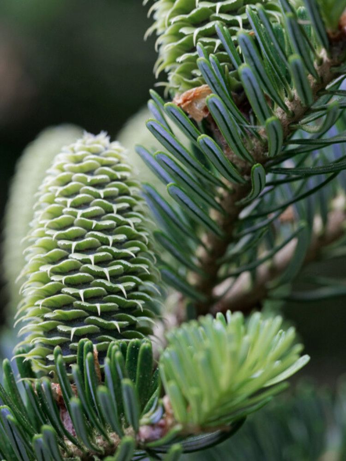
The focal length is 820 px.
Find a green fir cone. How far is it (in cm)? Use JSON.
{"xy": [87, 256], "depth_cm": 19.6}
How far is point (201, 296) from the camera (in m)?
0.233
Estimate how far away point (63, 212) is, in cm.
20.1
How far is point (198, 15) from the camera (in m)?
0.197
